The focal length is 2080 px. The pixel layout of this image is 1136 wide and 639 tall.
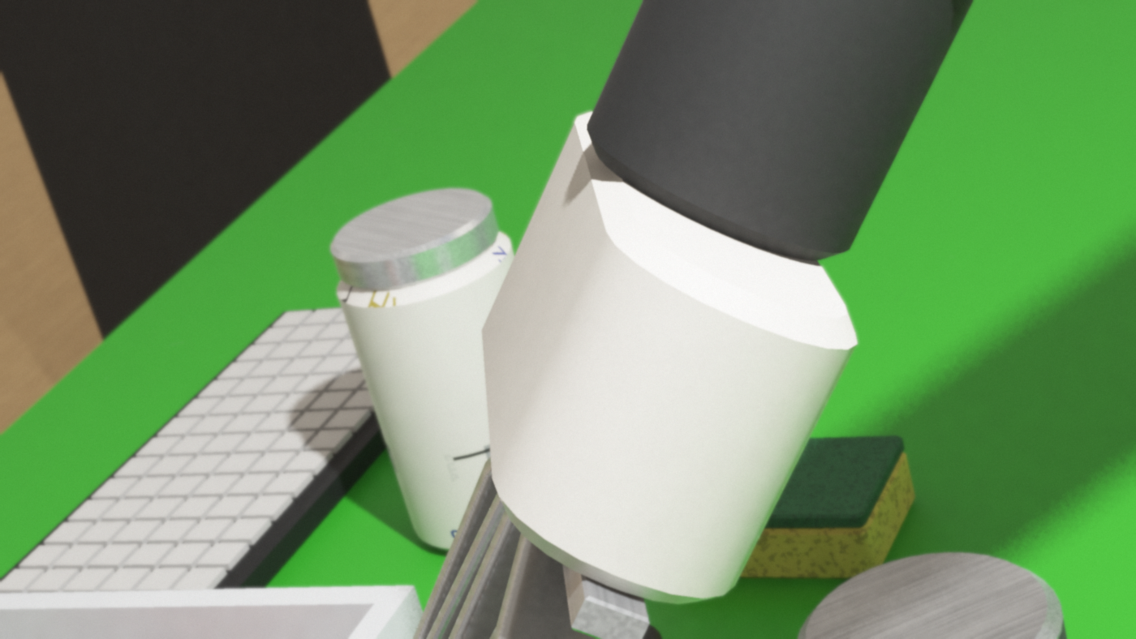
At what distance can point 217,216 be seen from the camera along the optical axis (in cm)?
245.6

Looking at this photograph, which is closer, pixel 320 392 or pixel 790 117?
pixel 790 117

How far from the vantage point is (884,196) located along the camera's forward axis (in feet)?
3.556

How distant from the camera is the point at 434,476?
82.9 centimetres

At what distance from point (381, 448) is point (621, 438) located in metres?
0.653

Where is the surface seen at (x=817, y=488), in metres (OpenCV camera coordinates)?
(0.092, 0.062, 0.767)

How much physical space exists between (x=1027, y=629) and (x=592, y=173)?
1.131ft

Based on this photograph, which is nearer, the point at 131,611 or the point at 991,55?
the point at 131,611

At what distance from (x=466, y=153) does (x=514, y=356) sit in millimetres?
985

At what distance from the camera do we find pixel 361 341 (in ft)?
2.683

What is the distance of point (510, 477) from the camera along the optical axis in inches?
12.64

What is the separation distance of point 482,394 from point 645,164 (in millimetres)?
487

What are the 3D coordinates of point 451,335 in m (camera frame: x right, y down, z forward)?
(-0.045, 0.006, 0.802)

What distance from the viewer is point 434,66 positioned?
5.046ft

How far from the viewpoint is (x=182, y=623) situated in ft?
2.339

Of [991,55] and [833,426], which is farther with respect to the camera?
[991,55]

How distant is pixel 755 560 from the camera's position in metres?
0.770
